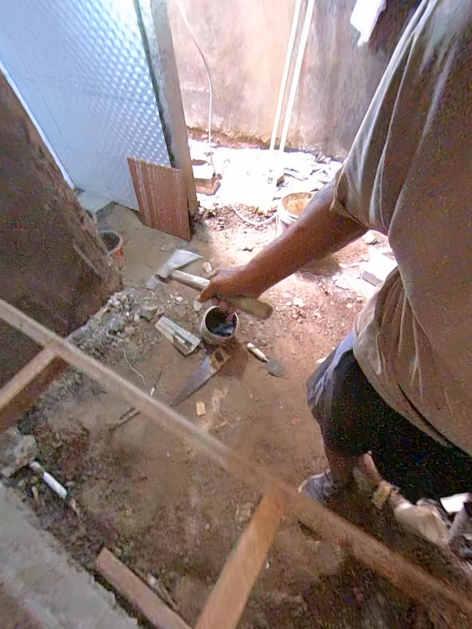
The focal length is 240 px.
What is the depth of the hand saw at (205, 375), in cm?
125.9
